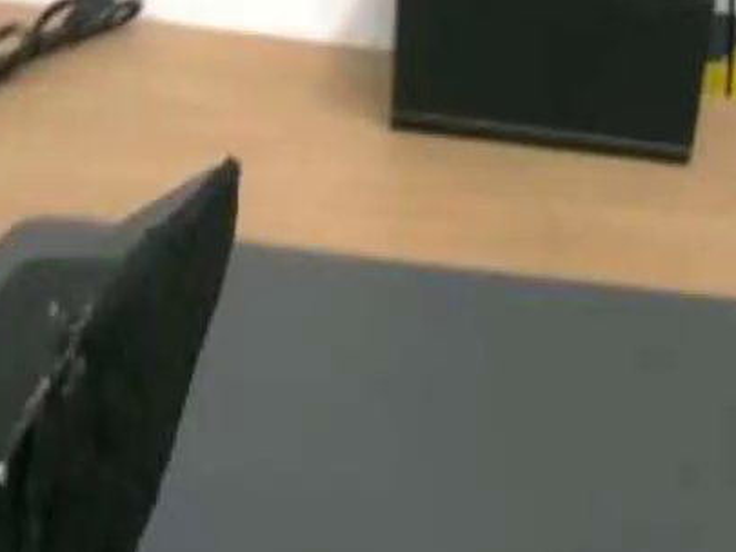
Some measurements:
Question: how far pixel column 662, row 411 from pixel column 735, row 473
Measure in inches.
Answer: 1.6 inches.

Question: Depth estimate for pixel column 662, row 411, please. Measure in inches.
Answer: 15.0 inches.

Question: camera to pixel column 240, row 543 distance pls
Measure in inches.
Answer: 12.9 inches.

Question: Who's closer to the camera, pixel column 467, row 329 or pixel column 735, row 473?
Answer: Pixel column 735, row 473.

